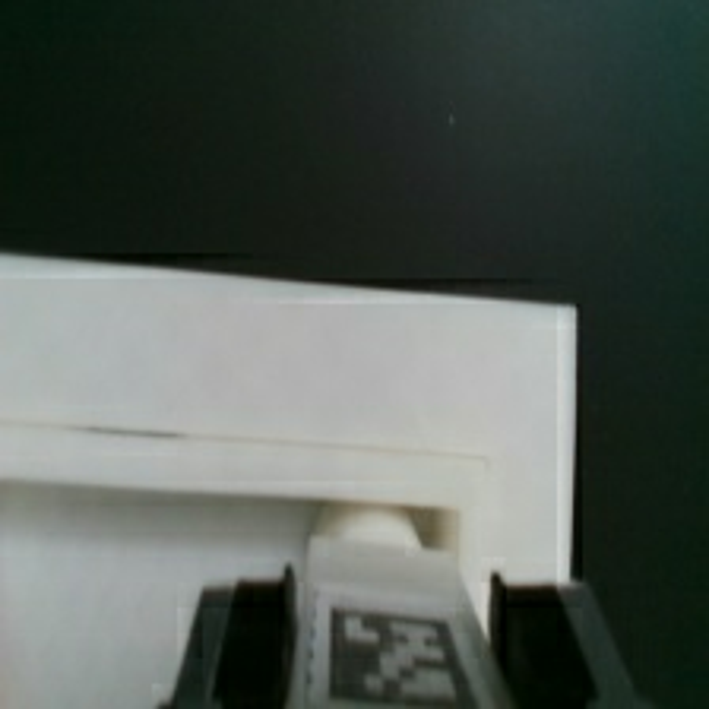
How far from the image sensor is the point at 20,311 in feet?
0.349

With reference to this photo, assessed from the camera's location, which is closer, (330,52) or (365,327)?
(365,327)

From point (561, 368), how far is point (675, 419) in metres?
0.057

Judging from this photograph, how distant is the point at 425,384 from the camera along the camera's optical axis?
0.370 feet

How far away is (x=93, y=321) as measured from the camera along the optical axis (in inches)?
4.22

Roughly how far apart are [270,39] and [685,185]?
0.121 meters

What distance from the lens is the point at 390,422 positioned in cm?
11.2

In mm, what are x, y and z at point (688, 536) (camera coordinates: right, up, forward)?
(98, -31, 149)

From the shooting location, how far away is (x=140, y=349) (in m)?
0.108

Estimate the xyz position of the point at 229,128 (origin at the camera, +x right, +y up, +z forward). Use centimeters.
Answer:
(-3.5, 3.4, 13.6)

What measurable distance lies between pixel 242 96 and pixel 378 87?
0.037m

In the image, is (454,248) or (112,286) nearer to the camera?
(112,286)

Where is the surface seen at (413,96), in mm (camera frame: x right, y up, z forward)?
(15, 39, 139)

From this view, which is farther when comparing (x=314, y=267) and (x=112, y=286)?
(x=314, y=267)

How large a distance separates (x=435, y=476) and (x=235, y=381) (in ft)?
0.151

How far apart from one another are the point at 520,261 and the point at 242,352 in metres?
0.080

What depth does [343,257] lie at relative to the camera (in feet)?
0.456

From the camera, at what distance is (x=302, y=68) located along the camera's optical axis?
0.449 ft

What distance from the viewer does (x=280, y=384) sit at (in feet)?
0.362

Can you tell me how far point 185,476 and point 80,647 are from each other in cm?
5.3

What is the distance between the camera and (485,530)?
11.5 centimetres
